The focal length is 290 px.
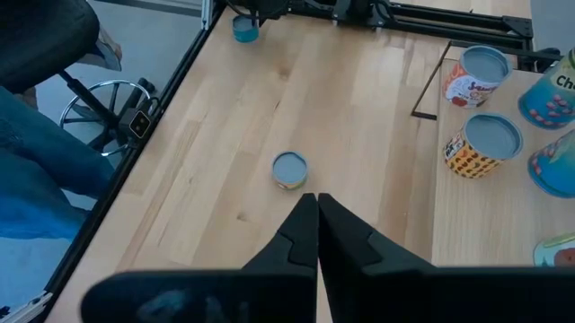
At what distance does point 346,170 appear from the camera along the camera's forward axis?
0.544 metres

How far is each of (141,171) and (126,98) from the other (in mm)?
1258

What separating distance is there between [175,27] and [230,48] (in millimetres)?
1534

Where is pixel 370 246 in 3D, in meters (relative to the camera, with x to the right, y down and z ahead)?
(0.019, 0.020, 0.066)

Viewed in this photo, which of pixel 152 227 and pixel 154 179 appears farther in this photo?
pixel 154 179

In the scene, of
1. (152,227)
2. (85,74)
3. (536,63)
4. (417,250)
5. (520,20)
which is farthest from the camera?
(85,74)

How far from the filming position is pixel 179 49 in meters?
1.852

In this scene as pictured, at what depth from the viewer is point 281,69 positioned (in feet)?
2.182

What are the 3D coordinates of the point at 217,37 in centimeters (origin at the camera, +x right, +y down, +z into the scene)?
(-17.2, -30.7, 72.5)

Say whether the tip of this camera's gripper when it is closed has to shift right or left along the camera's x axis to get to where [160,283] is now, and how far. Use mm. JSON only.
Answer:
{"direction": "left", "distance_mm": 25}

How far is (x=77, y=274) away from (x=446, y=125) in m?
0.630

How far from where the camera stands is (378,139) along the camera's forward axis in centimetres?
57.0

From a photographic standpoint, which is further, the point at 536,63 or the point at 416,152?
the point at 536,63

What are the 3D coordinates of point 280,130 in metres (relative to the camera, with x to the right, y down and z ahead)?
(-0.011, -0.059, 0.591)

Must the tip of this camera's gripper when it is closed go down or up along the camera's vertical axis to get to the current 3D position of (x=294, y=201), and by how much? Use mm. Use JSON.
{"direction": "down", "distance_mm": 57}

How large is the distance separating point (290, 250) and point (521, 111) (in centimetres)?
48.8

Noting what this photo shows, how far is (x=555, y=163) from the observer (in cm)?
33.3

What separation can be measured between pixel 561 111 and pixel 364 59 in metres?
0.385

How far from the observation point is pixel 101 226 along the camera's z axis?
51.8 centimetres

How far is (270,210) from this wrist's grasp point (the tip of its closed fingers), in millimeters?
414

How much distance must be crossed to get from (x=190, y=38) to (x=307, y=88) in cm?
157.4

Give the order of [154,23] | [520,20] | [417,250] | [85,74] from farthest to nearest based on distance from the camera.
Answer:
[154,23] > [85,74] > [520,20] > [417,250]

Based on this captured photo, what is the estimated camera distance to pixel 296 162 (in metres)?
0.526

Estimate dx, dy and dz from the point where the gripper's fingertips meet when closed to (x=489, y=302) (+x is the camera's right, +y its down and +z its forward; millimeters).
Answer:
(14, -1, -75)

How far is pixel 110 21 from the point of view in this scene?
2.023m

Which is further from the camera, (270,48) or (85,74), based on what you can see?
(85,74)

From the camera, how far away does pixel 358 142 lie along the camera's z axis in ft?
1.869
